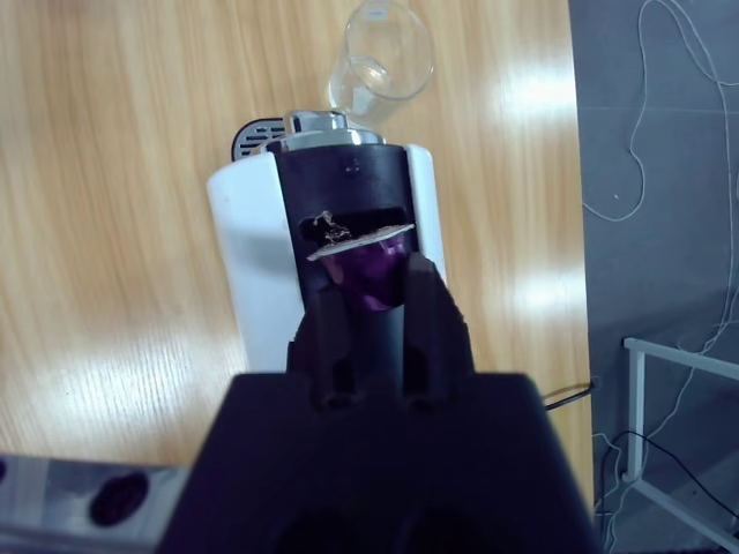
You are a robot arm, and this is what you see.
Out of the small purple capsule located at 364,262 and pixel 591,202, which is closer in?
small purple capsule located at 364,262
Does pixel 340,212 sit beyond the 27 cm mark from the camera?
No
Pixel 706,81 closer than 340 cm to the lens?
Yes
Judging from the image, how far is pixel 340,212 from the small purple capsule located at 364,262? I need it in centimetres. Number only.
2.8
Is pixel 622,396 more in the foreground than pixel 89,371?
No
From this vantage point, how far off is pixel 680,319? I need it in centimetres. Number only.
173.6
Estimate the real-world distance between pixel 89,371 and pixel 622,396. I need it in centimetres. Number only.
201.2
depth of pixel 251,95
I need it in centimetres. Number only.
30.4
